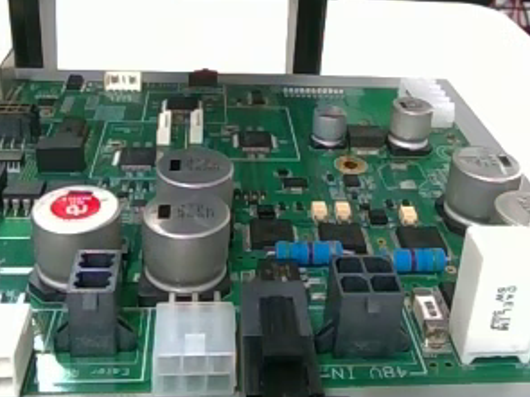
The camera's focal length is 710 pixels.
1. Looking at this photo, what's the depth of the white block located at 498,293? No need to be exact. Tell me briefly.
128 mm, roughly.
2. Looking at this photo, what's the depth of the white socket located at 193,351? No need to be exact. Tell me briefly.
126 mm, roughly.
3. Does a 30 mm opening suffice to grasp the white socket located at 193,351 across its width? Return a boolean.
true
